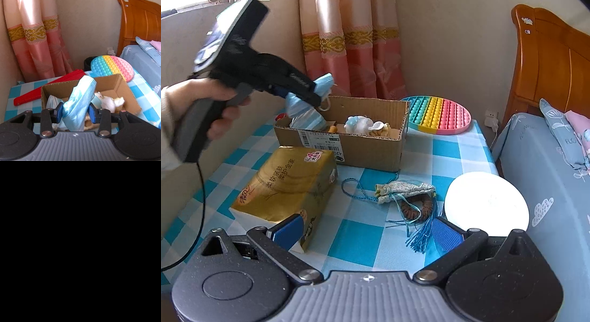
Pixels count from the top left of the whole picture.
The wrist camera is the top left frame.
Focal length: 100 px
Which is the far one, the cardboard box at (x=127, y=92) or the red folded fan at (x=32, y=95)? Probably the red folded fan.
Please give distance of the light blue face mask at (x=80, y=98) from the spot at pixel (x=153, y=81). (Unit: mm) Just about 764mm.
What's the camera's distance to the spot at pixel (x=76, y=42)? (Unit: mm) It's roughly 984mm from the lens.
Give an estimate of the distance between the red folded fan at (x=32, y=95) and the cardboard box at (x=127, y=92). (Unit: mm) approx 292mm
